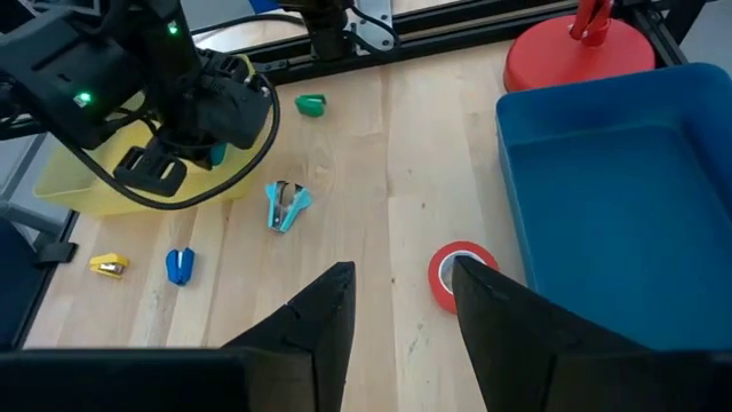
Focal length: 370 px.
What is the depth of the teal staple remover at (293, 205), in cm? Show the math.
Physical size ~ 4.5 cm
Edge pixels: (269, 207), (310, 204)
Size in pixels = sqrt((310 - 269)**2 + (207 - 204)**2) = 41 px
Distance from the camera = focal length * physical size / size in pixels = 370 * 4.5 / 41 = 40.6 cm
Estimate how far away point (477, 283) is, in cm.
8.6
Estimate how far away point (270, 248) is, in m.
0.403
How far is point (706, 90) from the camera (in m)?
0.323
